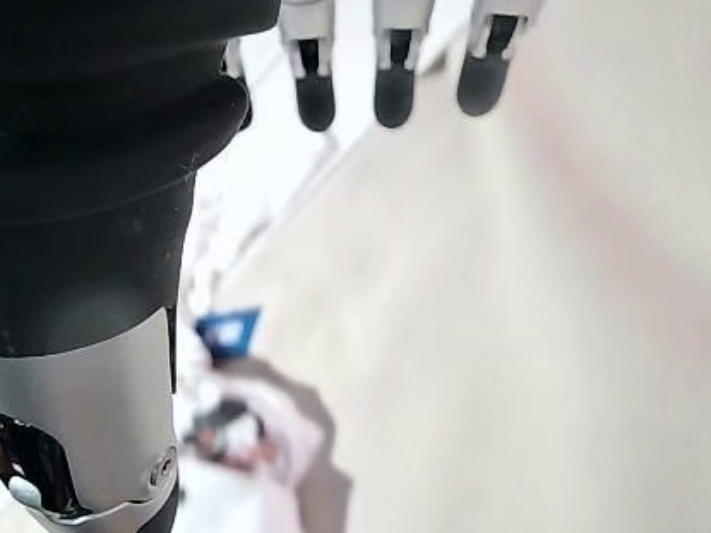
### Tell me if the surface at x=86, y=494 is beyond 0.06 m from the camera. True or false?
True.

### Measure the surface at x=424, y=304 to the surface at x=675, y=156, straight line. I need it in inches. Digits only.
6.0

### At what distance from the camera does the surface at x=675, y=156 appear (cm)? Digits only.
28.7

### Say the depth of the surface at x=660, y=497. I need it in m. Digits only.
0.225

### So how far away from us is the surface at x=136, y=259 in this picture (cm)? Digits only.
6.1

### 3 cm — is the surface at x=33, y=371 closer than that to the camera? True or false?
False.

